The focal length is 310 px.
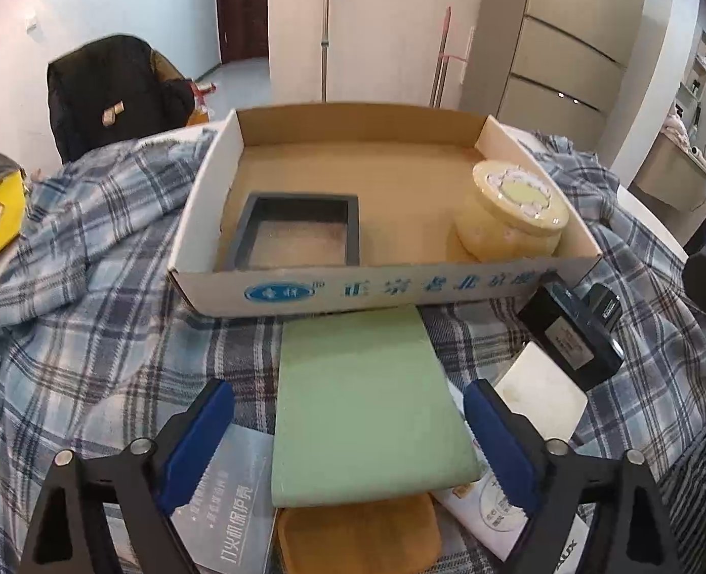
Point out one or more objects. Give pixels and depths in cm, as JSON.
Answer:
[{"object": "black ZEESEA box", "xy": [572, 333], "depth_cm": 13.6}, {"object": "white tube", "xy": [486, 508], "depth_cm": 9.4}, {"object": "open cardboard box", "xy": [268, 292], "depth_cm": 13.9}, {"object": "grey card", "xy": [236, 506], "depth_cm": 8.8}, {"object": "black square tray", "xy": [294, 229], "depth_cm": 19.0}, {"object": "green flat case", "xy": [365, 399], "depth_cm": 11.7}]

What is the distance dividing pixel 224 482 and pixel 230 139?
0.227 m

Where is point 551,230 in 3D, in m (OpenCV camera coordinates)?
(0.114, -0.033, 0.150)

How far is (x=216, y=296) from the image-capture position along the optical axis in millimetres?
138

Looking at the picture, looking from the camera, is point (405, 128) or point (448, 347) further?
point (405, 128)

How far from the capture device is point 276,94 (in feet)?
4.305

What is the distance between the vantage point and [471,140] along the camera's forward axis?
0.273 m

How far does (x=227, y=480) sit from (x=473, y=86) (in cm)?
155.9

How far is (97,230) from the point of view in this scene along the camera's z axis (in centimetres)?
18.1

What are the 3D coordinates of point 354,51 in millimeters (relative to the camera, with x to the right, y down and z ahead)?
(11, -1085, 1132)

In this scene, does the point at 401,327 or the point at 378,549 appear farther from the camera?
the point at 401,327

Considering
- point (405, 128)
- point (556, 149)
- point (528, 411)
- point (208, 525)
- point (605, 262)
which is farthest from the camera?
point (556, 149)

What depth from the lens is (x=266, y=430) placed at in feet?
0.414

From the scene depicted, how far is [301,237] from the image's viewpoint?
187 millimetres

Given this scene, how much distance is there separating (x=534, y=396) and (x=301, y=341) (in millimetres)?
115

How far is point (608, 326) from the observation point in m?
0.138

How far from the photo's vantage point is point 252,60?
3101 mm

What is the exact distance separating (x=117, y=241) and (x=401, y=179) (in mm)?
229
